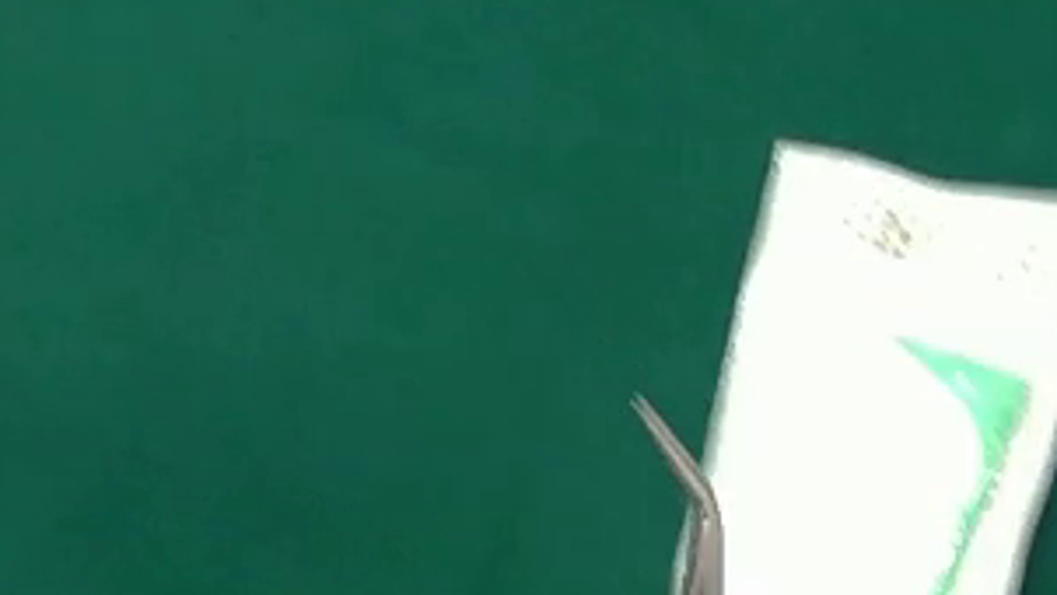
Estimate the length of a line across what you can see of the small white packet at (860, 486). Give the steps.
True span ≈ 5.8 cm
Edges: (704, 447), (1033, 530)
Apparent span = sqrt((1033 - 704)^2 + (530 - 447)^2) = 339 px
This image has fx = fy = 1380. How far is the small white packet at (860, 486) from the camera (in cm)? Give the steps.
Distance from the camera = focal length * true span / apparent span = 1380 * 5.8 / 339 = 23.6 cm
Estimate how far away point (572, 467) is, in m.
0.25
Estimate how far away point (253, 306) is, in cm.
27.4
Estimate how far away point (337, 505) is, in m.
0.26
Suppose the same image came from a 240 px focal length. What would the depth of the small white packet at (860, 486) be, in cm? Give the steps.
Distance from the camera = focal length * true span / apparent span = 240 * 5.8 / 339 = 4.1 cm
